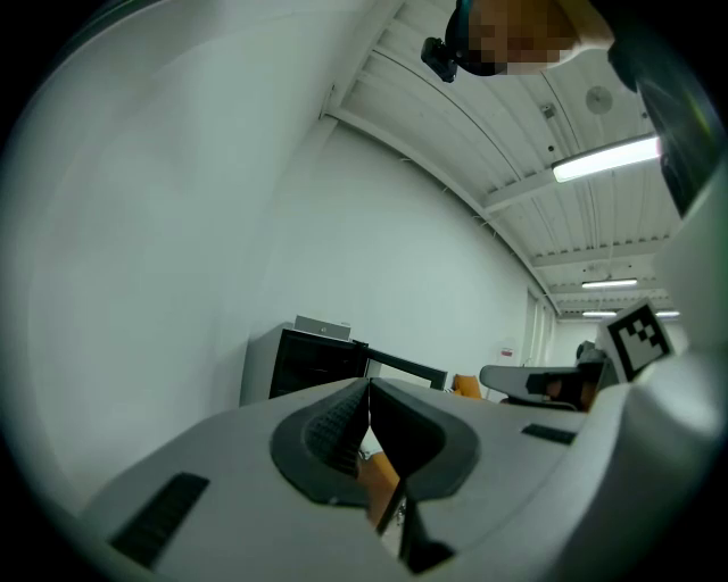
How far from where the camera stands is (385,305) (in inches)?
48.50

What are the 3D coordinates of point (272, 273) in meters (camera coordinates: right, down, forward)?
(-0.539, -0.100, 0.921)

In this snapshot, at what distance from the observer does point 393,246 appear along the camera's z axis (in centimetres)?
129.1

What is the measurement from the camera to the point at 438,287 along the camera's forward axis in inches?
57.34

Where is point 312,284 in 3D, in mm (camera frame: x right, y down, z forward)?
(-326, -36, 1025)

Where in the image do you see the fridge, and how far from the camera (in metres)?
[302,363], 0.693 metres

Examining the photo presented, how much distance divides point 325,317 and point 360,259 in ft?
1.490

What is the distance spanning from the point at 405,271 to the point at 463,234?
0.948m

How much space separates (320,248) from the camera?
1056 mm

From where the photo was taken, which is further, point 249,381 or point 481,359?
point 481,359

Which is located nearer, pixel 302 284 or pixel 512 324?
pixel 302 284

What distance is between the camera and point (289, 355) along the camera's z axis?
0.659 metres

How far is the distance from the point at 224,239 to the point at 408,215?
52.05 inches

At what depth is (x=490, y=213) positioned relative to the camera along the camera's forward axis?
5.516 feet

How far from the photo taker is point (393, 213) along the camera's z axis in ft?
4.311

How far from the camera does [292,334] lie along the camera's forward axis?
0.656m

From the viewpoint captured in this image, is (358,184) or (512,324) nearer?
(358,184)

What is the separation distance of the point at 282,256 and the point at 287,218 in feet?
0.795
